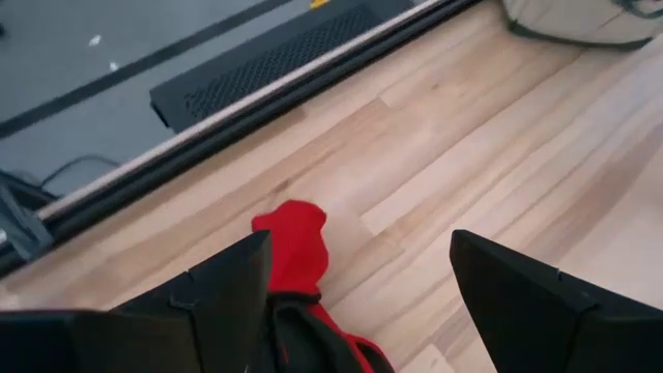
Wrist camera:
| pixel (557, 45) observed depth | 41 cm. |
| less depth (pixel (492, 54) vs pixel (546, 266)) | Pixel (546, 266). |
| pixel (330, 249) distance to camera | 30 cm. |
| pixel (424, 117) depth from viewpoint | 36 cm. |
| pixel (420, 270) z distance from camera | 30 cm. |
| depth to pixel (149, 179) | 30 cm. |
| dist pixel (424, 117) to pixel (492, 54) | 13 cm. |
